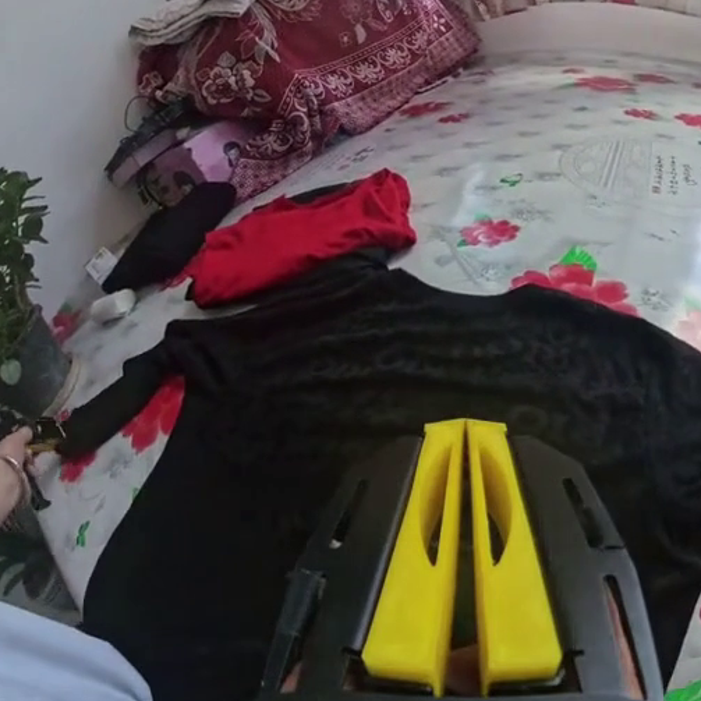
the spot at pixel (135, 599) depth estimate = 34 cm
real distance the spot at pixel (126, 626) to the spot at pixel (135, 599) = 3 cm
larger camera distance the spot at pixel (337, 367) or the spot at pixel (406, 425) = the spot at pixel (337, 367)
